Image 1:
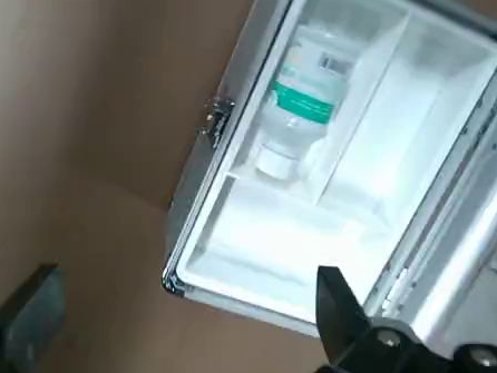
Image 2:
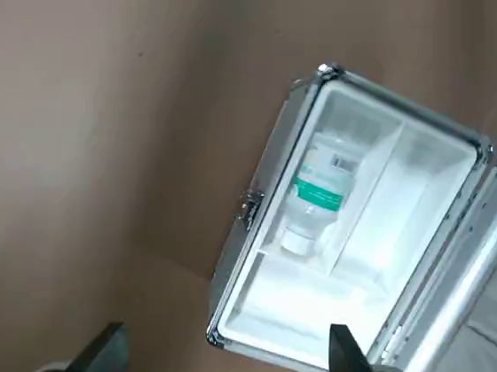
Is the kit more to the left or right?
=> right
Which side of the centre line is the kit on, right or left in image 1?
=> right
